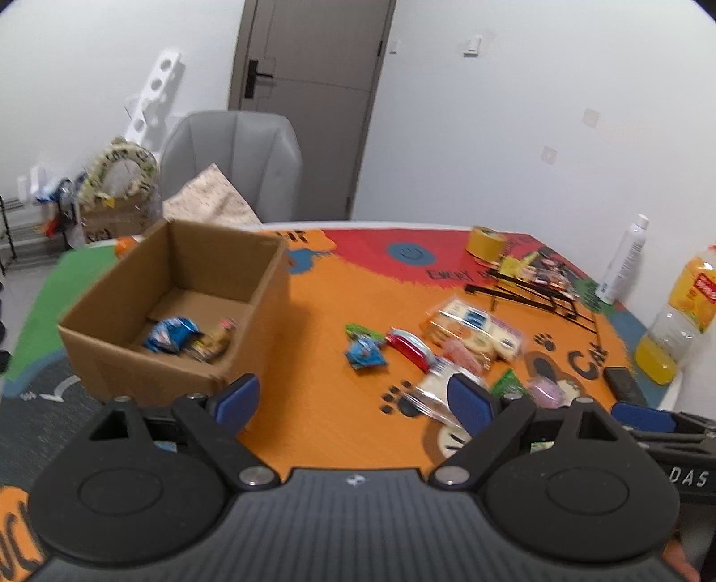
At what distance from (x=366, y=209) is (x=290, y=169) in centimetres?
114.5

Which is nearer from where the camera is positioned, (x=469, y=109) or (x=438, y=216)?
(x=469, y=109)

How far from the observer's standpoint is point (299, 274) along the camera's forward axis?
0.50 m

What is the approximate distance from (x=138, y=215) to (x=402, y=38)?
5.791 feet

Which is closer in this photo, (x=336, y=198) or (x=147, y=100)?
(x=147, y=100)

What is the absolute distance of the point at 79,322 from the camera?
0.21 m

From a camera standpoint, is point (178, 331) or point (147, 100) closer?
point (178, 331)

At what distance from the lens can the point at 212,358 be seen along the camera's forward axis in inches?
12.48

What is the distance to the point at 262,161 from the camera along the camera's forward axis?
1.02 metres

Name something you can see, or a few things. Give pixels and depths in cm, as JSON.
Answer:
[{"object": "cardboard box", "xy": [178, 308], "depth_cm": 36.8}, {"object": "worktop", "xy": [322, 403], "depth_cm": 31.6}]

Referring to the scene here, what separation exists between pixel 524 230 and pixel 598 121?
1.525 ft

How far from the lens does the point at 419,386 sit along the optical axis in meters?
0.33

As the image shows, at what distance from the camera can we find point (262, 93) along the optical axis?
63.29 inches

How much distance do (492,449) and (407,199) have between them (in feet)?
5.60

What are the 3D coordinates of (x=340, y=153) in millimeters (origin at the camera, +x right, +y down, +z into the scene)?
(-95, -944, 2029)

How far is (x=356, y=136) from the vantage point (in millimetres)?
1991

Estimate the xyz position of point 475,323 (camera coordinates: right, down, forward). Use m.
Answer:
(0.164, 0.033, 0.432)

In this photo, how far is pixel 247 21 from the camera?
50.71 inches
